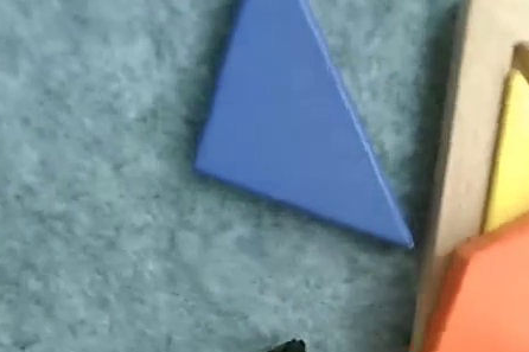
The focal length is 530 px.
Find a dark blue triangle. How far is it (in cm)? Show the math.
Pixel: (285, 138)
Endpoints: (197, 168), (349, 100)
Span in the image = sqrt((349 - 197)**2 + (168 - 100)**2) = 167 px
True span ~ 3.2 cm
Depth = focal length * true span / span in the image = 530 * 3.2 / 167 = 10.2 cm
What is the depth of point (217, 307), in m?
0.121
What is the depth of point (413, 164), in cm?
11.4
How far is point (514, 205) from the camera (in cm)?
10.8
